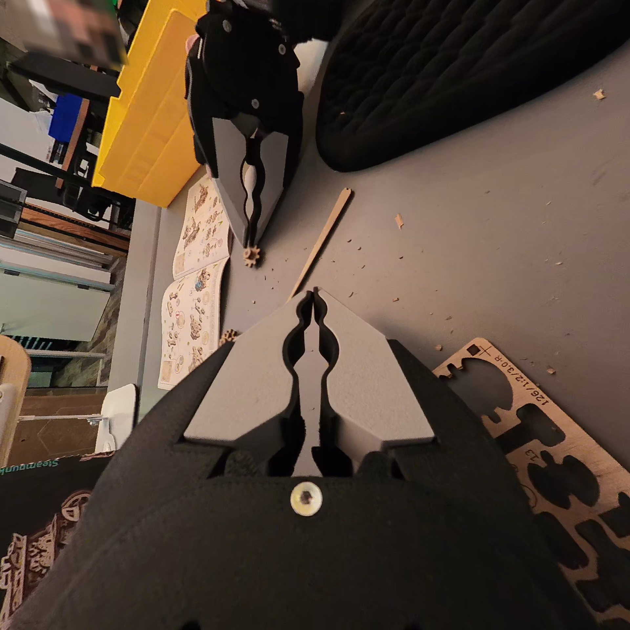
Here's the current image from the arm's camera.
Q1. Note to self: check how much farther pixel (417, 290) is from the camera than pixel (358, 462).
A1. roughly 7.8 cm

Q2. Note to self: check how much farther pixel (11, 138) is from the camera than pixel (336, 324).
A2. roughly 368.7 cm

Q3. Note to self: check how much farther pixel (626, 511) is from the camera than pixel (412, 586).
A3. roughly 4.3 cm

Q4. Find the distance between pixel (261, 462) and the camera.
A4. roughly 7.2 cm

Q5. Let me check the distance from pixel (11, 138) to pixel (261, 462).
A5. roughly 626.2 cm

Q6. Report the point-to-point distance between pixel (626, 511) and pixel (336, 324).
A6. roughly 10.8 cm

